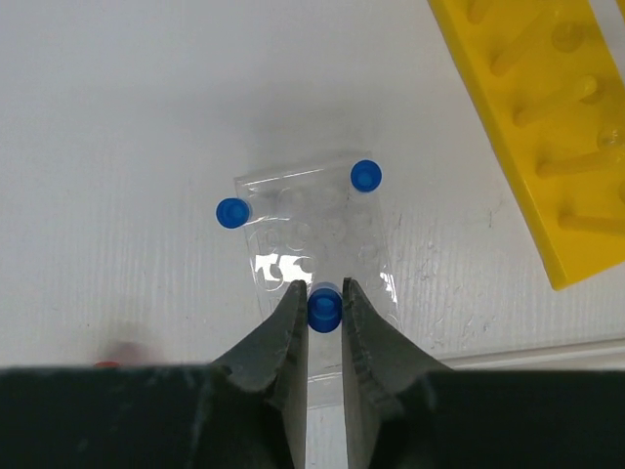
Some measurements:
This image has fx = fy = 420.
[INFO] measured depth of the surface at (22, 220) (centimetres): 27.7
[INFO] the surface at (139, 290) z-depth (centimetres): 27.2
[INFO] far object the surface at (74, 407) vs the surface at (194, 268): surface at (194, 268)
